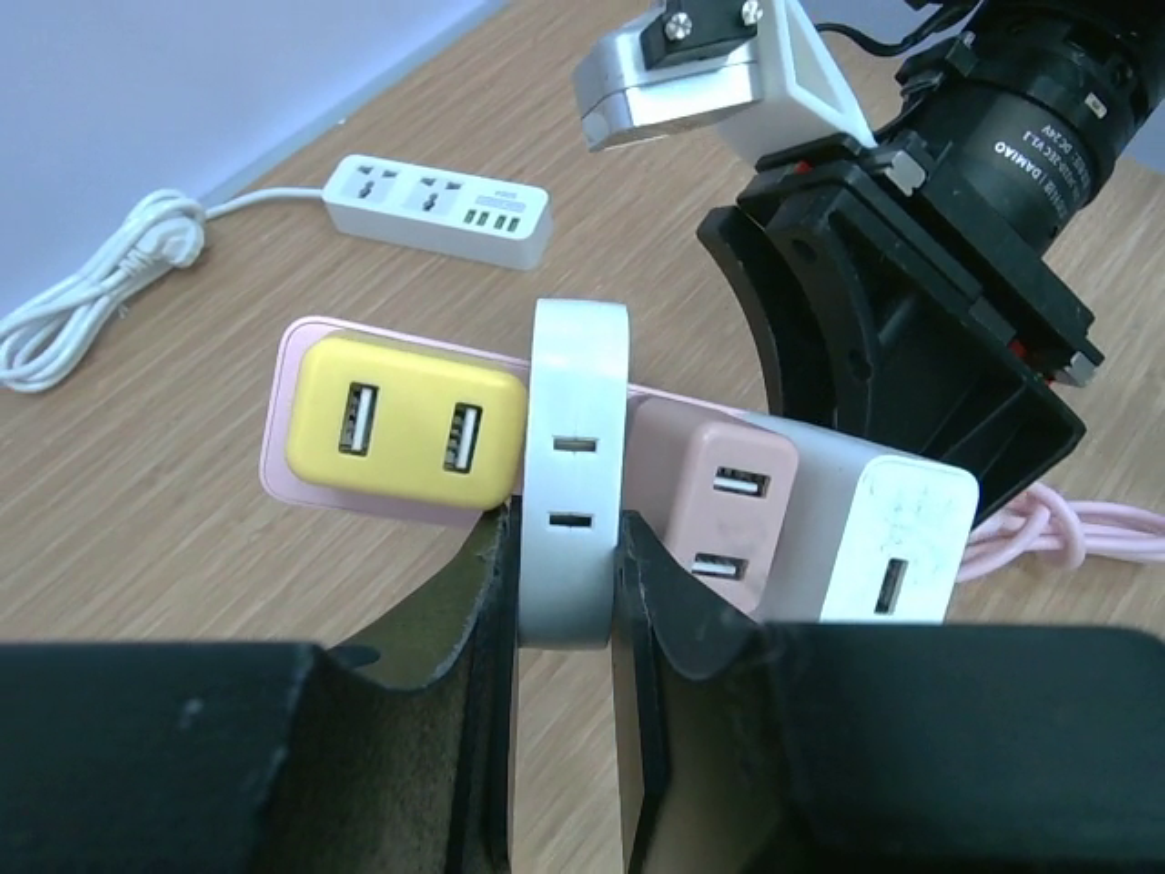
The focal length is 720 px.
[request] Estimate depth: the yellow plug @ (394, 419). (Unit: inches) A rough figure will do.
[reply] Around 5 in
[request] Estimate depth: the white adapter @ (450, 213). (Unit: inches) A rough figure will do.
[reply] Around 19 in
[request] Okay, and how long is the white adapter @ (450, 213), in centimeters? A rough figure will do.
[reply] Around 16 cm
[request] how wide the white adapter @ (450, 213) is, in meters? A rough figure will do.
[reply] Around 0.06 m
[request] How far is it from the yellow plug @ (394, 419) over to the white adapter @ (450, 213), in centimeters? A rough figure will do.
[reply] Around 39 cm
